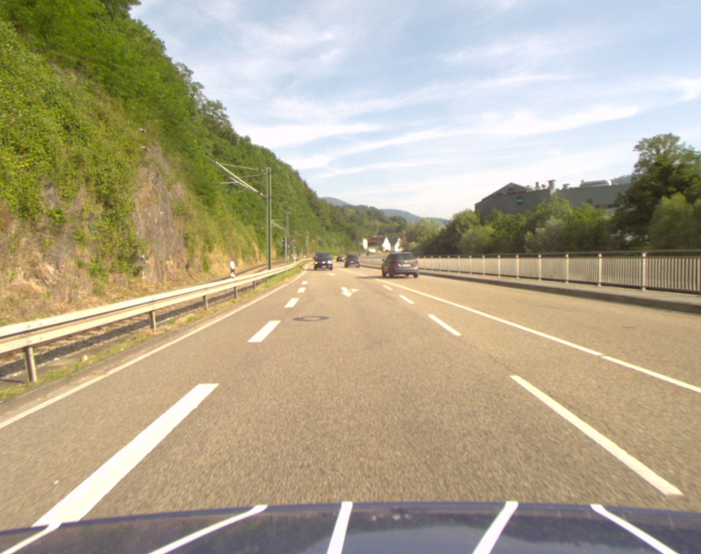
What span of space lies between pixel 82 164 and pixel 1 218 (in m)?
5.16

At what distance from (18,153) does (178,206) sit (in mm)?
17320

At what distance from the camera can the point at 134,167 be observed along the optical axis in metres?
28.8

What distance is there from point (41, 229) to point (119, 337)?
9350 millimetres

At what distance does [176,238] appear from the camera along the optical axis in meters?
33.4

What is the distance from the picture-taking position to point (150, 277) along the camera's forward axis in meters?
27.6

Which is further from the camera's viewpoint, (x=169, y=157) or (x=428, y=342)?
(x=169, y=157)

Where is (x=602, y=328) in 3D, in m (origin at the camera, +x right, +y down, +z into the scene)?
(5.18, 1.05, 10.11)

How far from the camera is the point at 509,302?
15.5 metres

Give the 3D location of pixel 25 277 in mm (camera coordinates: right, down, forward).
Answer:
(-10957, -10, 16323)

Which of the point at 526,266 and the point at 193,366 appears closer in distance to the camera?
the point at 193,366

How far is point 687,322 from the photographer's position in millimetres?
10502

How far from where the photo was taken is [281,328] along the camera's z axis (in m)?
11.3

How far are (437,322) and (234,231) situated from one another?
194 feet

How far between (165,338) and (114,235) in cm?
1545

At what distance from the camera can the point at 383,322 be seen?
1186 centimetres

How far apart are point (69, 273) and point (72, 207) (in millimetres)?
2880

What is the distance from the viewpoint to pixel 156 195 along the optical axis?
100 ft

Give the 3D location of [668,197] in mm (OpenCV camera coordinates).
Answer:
(33676, -8504, 51573)

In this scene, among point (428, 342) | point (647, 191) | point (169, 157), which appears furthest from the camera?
point (647, 191)

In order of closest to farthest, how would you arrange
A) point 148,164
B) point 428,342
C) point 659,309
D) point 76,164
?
point 428,342, point 659,309, point 76,164, point 148,164

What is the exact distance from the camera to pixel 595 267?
17116mm

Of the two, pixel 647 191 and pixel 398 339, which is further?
pixel 647 191
